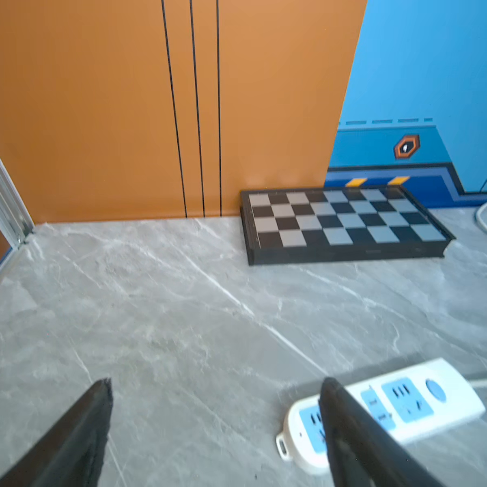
* **remaining stroke from the fingertips to the power strip (inches):** 4.3
* **the power strip offset from gripper (L/R) (inches):** right 7.8
* **tool-frame up/down offset to the power strip (inches):** down 6.4
